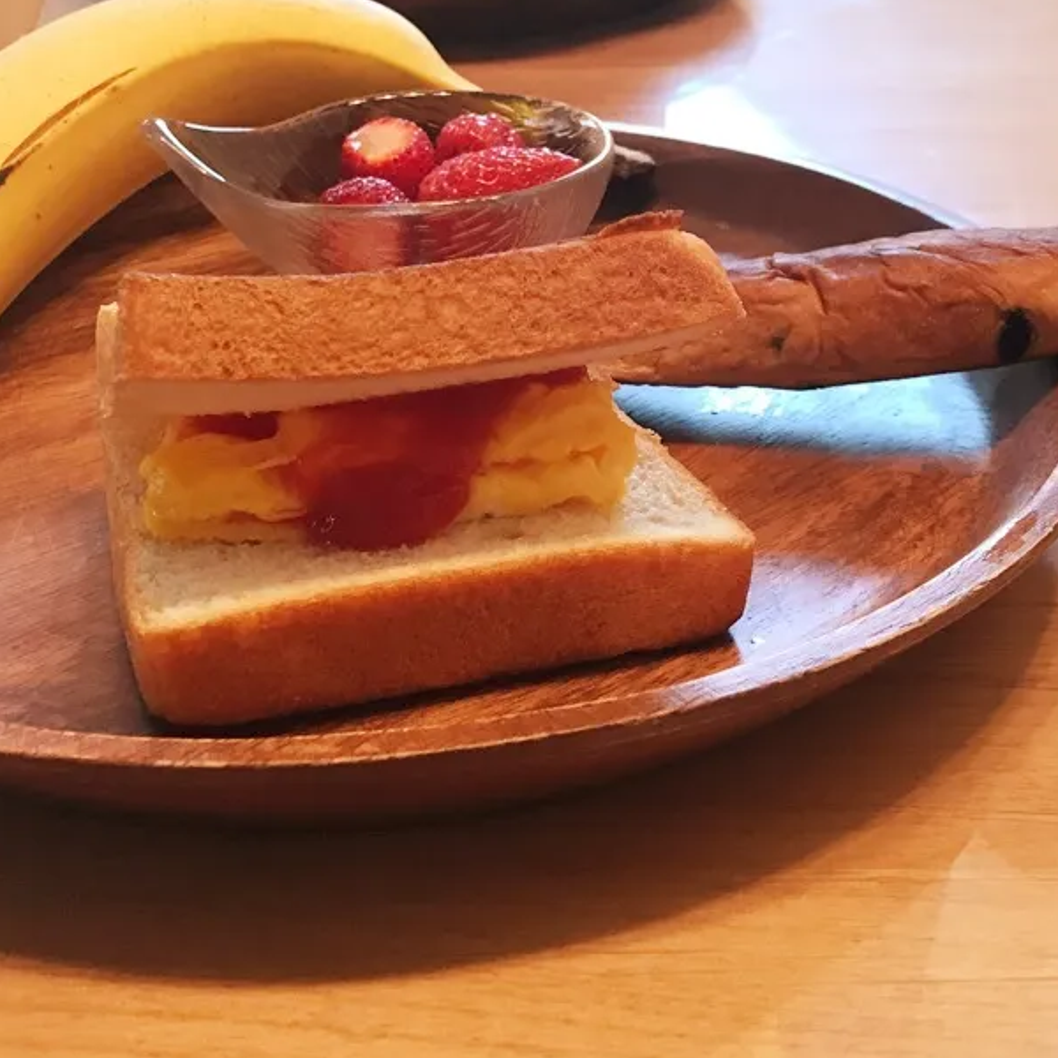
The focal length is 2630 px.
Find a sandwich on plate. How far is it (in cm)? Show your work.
Location: (404, 473)
Endpoints: (113, 521), (658, 441)
Size in the image = √((658 − 113)² + (521 − 441)²) = 551 px
True size ≈ 10.2 cm
Depth = focal length × true size / size in the image = 2630 × 10.2 / 551 = 48.7 cm
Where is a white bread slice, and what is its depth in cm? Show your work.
Location: (409, 596)
Endpoints: (119, 607), (748, 575)
Size in the image = √((748 − 119)² + (607 − 575)²) = 630 px
True size ≈ 11.6 cm
Depth = focal length × true size / size in the image = 2630 × 11.6 / 630 = 48.4 cm
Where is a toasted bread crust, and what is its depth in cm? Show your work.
Location: (422, 314)
Endpoints: (120, 341), (729, 288)
Size in the image = √((729 − 120)² + (341 − 288)²) = 611 px
True size ≈ 11.1 cm
Depth = focal length × true size / size in the image = 2630 × 11.1 / 611 = 47.8 cm
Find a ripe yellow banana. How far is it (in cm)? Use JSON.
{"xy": [53, 170], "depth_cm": 64.6}
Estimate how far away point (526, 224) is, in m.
0.599
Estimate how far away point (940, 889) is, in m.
0.449
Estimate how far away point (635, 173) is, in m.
0.681
